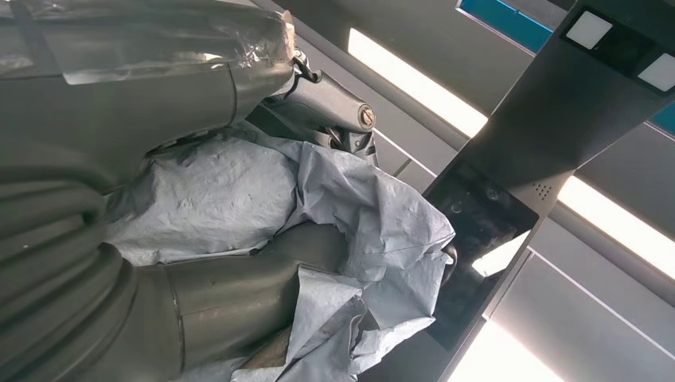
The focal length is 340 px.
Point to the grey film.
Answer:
[342,231]

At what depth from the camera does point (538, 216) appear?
1.517 ft

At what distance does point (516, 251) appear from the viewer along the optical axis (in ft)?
1.47
